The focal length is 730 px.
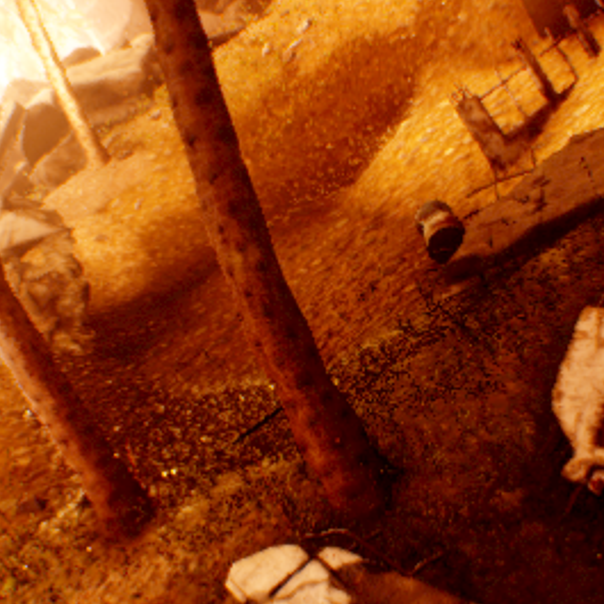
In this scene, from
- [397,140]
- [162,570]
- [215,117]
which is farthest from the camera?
[397,140]

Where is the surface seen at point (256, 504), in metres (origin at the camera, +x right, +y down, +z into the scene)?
(-0.34, 1.63, 5.81)

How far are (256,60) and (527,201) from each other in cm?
1290

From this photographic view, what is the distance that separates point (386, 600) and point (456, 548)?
33.5 inches

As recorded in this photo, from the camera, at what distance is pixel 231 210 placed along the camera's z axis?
199 inches

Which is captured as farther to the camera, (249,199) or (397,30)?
(397,30)

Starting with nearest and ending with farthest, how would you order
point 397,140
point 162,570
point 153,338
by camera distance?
1. point 162,570
2. point 153,338
3. point 397,140

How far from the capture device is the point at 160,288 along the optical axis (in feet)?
50.2

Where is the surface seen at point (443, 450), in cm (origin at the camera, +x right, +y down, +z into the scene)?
(113, 118, 565)

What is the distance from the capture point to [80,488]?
363 inches

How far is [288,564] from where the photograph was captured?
484cm

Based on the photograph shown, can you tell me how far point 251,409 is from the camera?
31.5 ft

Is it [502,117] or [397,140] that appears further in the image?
[397,140]

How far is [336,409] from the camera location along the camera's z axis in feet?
17.2

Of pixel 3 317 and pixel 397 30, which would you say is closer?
pixel 3 317

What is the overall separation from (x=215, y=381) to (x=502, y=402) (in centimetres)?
605

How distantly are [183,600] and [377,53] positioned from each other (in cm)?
1510

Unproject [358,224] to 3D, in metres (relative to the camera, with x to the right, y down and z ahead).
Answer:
(1.11, -1.41, 13.53)

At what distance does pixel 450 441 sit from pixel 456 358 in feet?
3.89

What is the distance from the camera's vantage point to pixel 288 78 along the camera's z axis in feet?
61.0

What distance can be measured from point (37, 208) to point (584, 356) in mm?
15714

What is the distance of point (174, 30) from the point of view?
5194mm

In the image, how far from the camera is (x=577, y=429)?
490 cm
